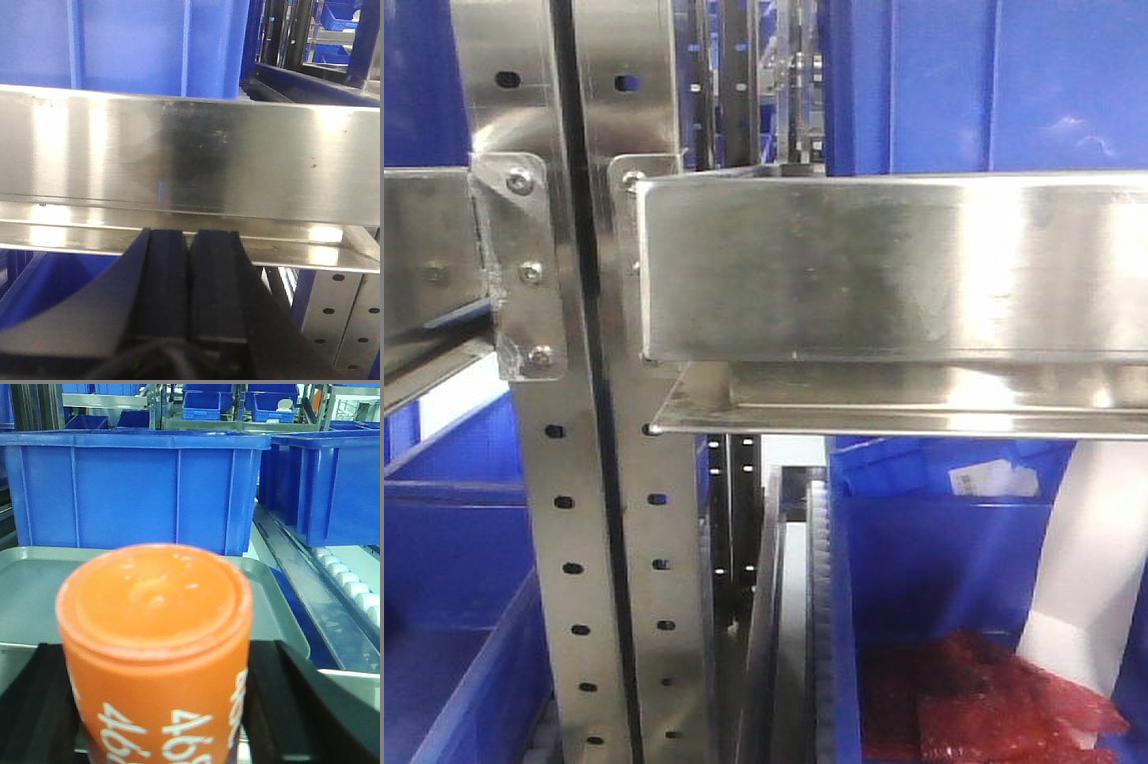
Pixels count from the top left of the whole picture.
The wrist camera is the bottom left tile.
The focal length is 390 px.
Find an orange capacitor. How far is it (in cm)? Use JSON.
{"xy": [155, 621], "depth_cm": 8.0}
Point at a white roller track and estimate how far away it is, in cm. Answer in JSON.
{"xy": [370, 606], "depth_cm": 44.7}
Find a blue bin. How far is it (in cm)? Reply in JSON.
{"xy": [133, 486], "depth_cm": 51.4}
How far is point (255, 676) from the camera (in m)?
0.095
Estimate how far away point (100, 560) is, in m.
0.100
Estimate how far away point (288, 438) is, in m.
0.693
